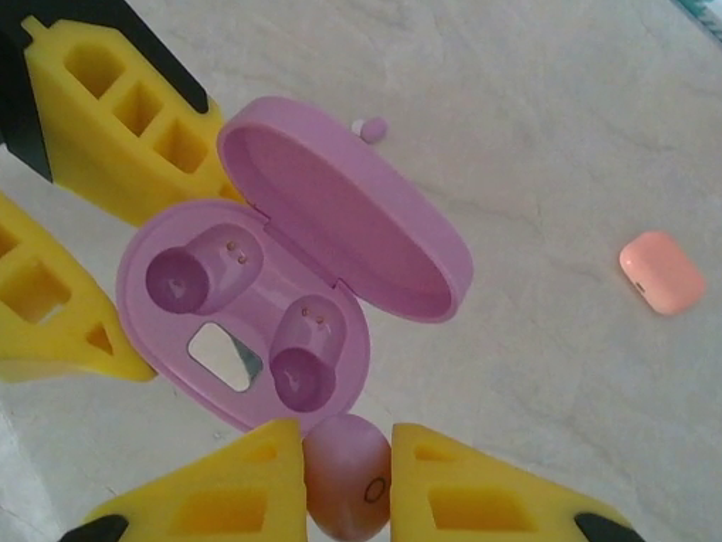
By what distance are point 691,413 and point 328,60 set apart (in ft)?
1.24

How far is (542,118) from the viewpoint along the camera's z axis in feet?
1.51

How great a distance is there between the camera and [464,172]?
1.427ft

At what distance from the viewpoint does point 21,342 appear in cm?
10.0

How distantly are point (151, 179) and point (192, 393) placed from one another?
47 millimetres

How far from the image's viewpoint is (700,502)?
38.3 cm

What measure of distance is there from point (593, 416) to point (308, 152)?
35.9 centimetres

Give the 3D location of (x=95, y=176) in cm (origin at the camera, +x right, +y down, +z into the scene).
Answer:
(-6.5, -2.3, 13.3)

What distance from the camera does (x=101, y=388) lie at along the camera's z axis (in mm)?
352

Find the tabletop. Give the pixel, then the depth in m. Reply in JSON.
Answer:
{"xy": [531, 75], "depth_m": 0.471}

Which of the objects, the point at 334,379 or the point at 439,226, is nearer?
the point at 439,226

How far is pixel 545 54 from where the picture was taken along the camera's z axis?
480 millimetres

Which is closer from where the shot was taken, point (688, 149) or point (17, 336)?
point (17, 336)

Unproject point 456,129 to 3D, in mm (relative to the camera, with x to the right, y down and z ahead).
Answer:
(76, -113, 446)

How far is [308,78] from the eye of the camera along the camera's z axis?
44.2 centimetres

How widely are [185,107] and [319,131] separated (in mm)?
43

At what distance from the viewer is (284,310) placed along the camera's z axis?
123 mm
